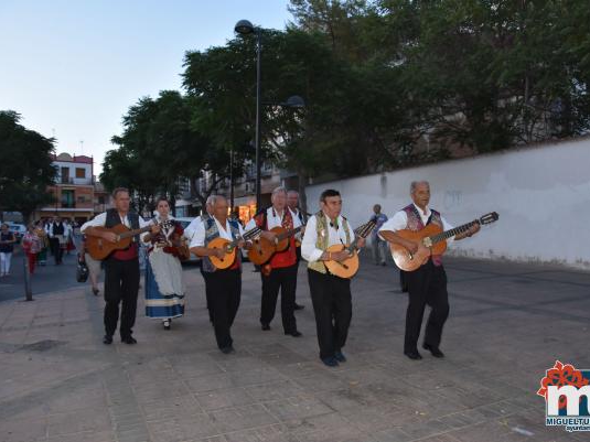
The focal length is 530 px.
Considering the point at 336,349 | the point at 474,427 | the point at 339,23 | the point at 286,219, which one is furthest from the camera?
the point at 339,23

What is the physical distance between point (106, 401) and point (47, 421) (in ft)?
1.59

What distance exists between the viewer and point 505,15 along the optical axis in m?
14.3

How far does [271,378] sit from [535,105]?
14.5m

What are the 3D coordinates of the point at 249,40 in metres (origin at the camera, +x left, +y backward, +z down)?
(1.44, -16.82, -5.75)

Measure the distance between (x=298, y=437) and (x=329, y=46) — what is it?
1683 centimetres

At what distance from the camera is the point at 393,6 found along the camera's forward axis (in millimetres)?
16829

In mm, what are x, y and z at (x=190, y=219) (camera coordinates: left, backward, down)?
(3338, -16858, -36)

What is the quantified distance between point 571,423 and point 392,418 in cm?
120

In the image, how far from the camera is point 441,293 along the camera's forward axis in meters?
5.24

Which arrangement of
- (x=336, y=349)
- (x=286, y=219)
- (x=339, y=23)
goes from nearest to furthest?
(x=336, y=349), (x=286, y=219), (x=339, y=23)

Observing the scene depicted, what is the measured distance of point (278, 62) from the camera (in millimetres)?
17403

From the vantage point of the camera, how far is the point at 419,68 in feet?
54.3

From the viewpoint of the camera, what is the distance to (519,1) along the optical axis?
46.8 feet

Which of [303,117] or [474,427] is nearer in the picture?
[474,427]

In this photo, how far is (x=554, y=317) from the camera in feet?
23.5

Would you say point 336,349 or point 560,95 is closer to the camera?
point 336,349

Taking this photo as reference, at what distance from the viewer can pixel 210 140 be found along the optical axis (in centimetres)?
2837

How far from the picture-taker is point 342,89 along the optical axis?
61.5 ft

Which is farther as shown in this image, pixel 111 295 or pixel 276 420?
pixel 111 295

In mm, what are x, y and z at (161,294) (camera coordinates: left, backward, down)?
(1791, -7100, 991)

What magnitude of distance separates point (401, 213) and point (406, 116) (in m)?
15.5

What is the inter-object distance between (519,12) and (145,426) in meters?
14.1
